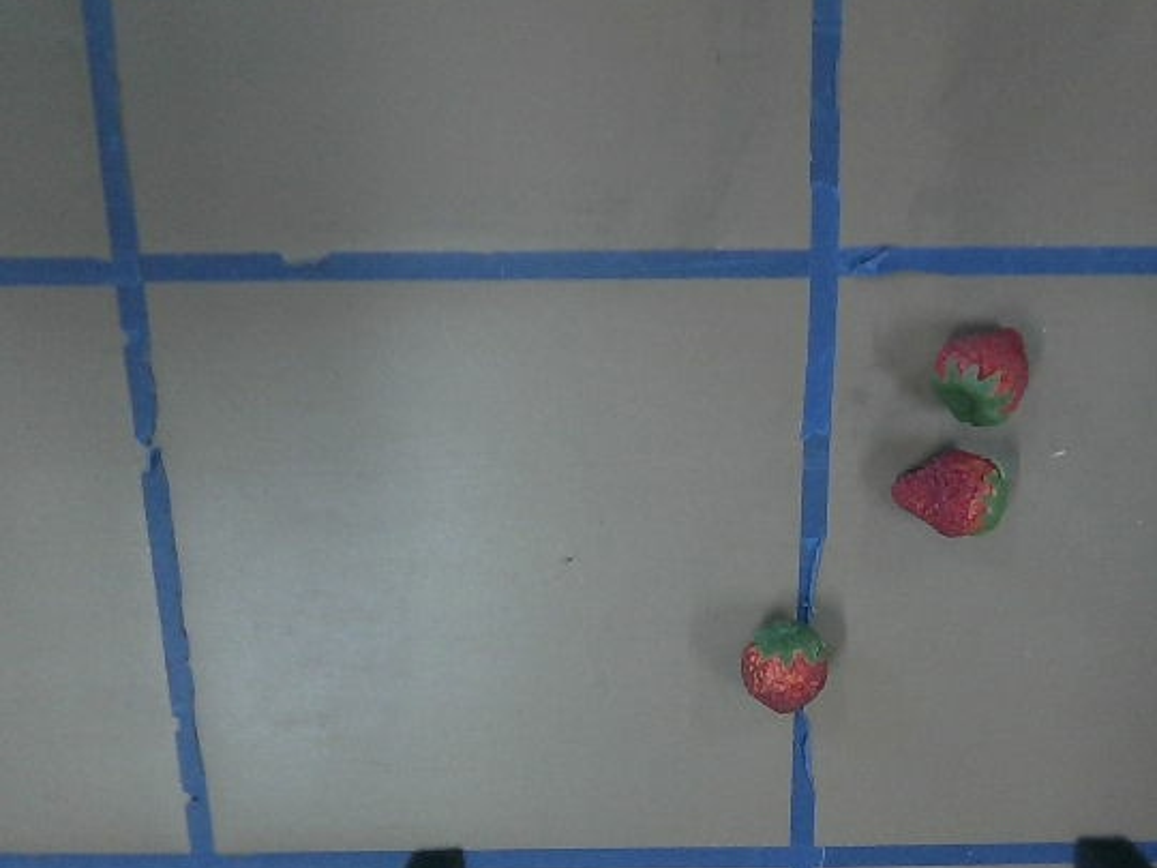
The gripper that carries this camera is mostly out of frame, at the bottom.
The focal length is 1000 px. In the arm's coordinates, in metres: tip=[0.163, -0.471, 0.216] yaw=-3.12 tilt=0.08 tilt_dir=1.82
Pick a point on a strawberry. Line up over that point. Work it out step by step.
Strawberry: at (954, 491)
Going straight down, the gripper lands at: (715, 554)
Gap right in the image ≈ 0.082 m
Gap up in the image ≈ 0.026 m
Image right, in the arm's axes = (cos(yaw), sin(yaw)) = (cos(-3.12), sin(-3.12)) = (-1.000, -0.022)
Image up, in the arm's axes = (-sin(yaw), cos(yaw)) = (0.022, -1.000)
Move = gap right × image right + gap up × image up = 0.082 × (-1.000, -0.022) + 0.026 × (0.022, -1.000) = (-0.081, -0.028) m
Goal = tip + move = (0.163, -0.471) + (-0.081, -0.028) = (0.082, -0.499) m
Length of the move = √((-0.081)² + (-0.028)²) = 0.086 m
Lined up already (within 0.02 m)? 0.086 ≥ 0.02, so no
